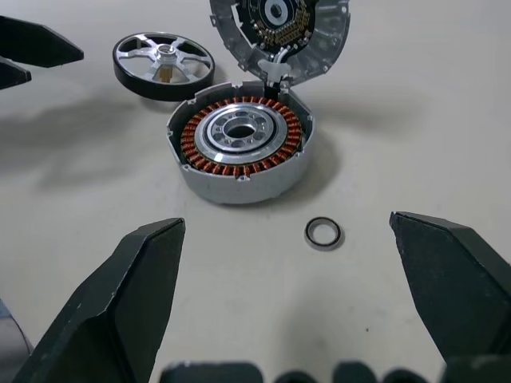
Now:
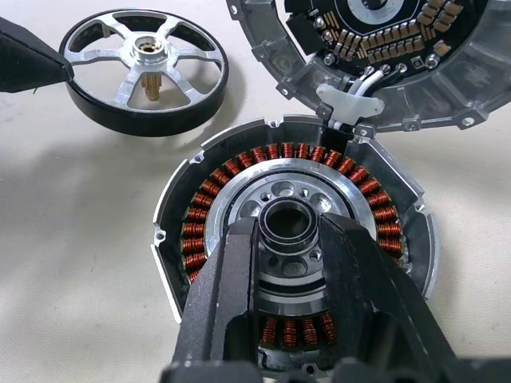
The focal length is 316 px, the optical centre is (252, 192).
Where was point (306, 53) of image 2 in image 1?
[251, 43]
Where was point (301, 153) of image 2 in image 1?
[252, 100]
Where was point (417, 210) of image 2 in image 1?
[309, 119]
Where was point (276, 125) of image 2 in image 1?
[238, 87]
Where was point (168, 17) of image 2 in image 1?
[178, 38]
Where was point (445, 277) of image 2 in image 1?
[332, 164]
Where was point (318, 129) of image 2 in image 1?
[262, 89]
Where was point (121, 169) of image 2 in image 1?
[145, 122]
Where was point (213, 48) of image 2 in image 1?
[206, 55]
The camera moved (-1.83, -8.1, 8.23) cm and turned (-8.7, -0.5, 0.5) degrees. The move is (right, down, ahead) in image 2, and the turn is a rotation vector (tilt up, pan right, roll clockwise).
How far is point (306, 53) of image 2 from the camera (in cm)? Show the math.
In image 1: (251, 43)
Lens distortion: small
Without the rotation = (251, 43) rotated by (8.7, 0.5, -0.5) degrees = (252, -21)
Disparity in y = -21 - 53 = -74 px
Pixels from centre = -21 - 192 = -213 px
Depth = (focal length * move down - pixels from centre * move ahead) / disparity = (316 * (-8.1) - (-213) * 8.23) / (-74) = (-2559.6 - (-1752.99)) / (-74) = -806.61 / (-74) = 10.9 cm
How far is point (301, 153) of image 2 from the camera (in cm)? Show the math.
In image 1: (252, 100)
Lens distortion: small
Without the rotation = (252, 100) rotated by (8.7, 0.5, -0.5) degrees = (254, 45)
Disparity in y = 45 - 153 = -108 px
Pixels from centre = 45 - 192 = -147 px
Depth = (focal length * move down - pixels from centre * move ahead) / disparity = (316 * (-8.1) - (-147) * 8.23) / (-108) = (-2559.6 - (-1209.81)) / (-108) = -1349.79 / (-108) = 12.5 cm
